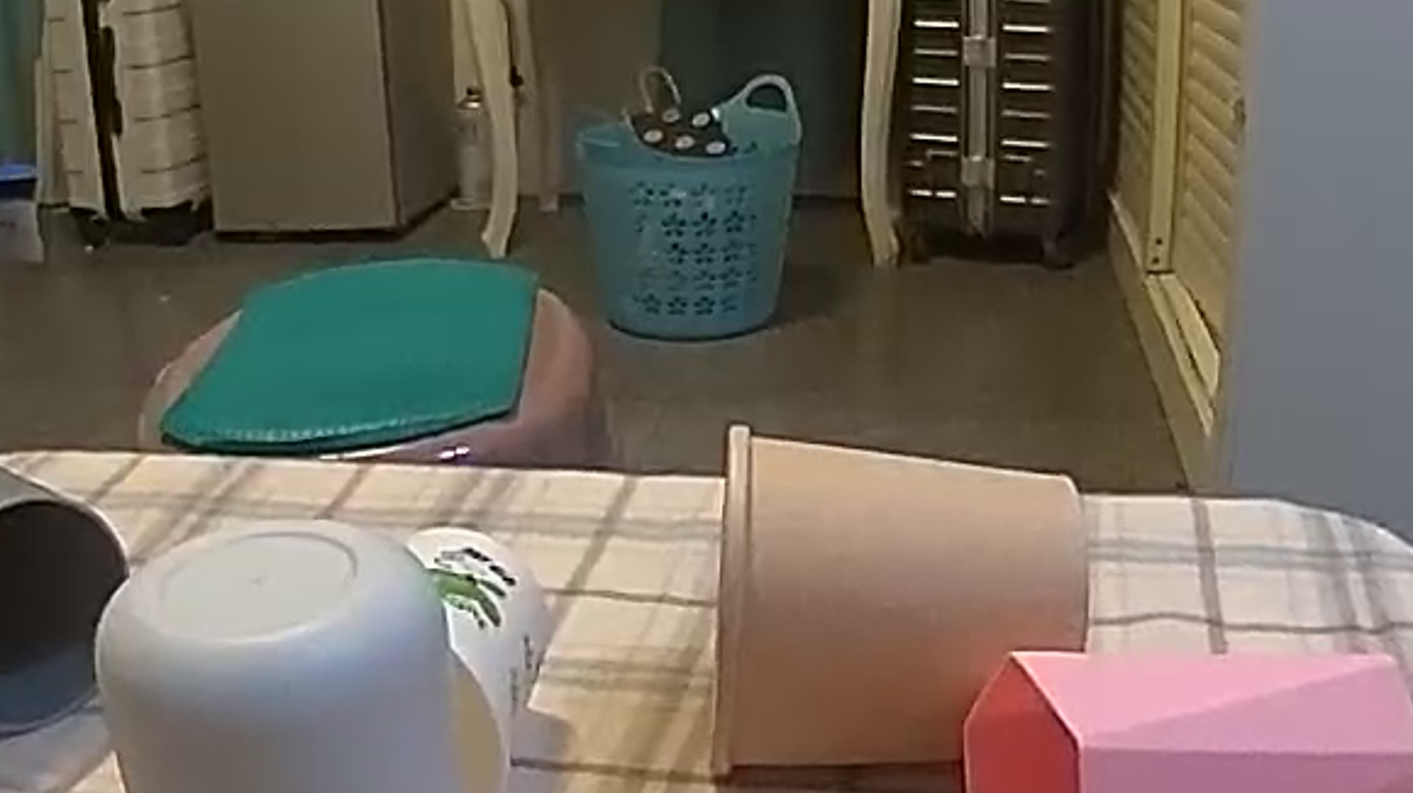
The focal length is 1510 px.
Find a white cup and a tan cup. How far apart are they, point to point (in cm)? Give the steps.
White cup: at (269, 662), depth ≈ 25.5 cm
Tan cup: at (879, 584), depth ≈ 34.2 cm
Gap across the image ≈ 12.0 cm
Depth gap = 34.2 - 25.5 = 8.7 cm
Distance = √(gap across the image² + depth gap²) = √(12.0² + 8.7²) = 14.8 cm
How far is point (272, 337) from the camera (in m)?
0.866
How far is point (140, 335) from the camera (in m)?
2.412
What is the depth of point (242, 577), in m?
0.278
